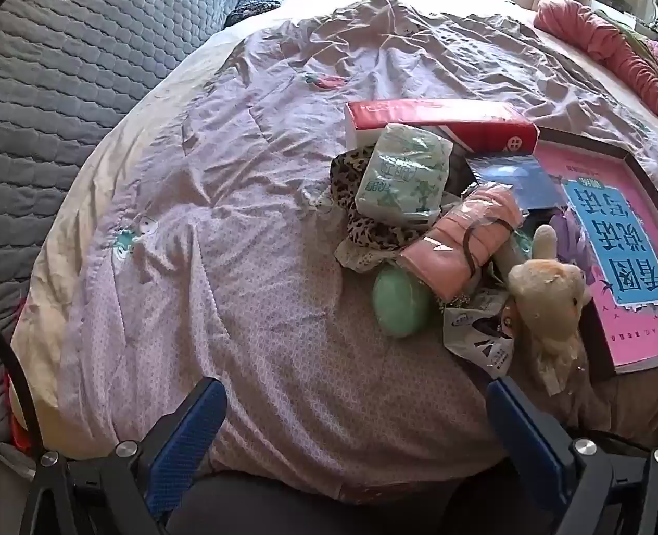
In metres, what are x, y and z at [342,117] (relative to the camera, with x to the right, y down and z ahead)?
(0.014, -0.201, 0.398)

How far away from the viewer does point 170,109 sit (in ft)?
1.57

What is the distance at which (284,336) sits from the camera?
0.729ft

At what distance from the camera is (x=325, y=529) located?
165 millimetres

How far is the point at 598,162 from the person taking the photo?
12.05 inches

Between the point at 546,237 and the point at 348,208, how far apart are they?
154 millimetres

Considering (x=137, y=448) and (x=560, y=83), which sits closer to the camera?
(x=137, y=448)

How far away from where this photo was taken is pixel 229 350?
222 millimetres

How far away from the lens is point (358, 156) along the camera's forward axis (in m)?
0.25

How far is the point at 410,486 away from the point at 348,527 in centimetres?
5.7

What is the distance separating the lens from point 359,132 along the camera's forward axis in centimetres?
24.5

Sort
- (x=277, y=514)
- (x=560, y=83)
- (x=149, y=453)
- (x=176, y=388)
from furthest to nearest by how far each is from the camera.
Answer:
1. (x=560, y=83)
2. (x=176, y=388)
3. (x=277, y=514)
4. (x=149, y=453)

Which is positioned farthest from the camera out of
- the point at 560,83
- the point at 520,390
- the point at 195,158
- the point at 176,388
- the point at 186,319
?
the point at 560,83

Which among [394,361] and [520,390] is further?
[394,361]

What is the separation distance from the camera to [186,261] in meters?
0.27

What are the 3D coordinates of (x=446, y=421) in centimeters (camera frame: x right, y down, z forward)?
(7.6, 10.1, 18.2)

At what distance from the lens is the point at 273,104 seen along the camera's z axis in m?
0.43

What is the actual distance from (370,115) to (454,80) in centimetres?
31.1

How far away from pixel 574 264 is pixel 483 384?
104 mm

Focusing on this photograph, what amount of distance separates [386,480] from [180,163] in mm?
393

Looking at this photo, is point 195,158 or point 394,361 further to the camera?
point 195,158

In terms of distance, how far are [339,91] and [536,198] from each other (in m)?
0.36

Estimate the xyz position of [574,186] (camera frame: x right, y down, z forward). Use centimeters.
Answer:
(28.3, -10.1, 28.5)
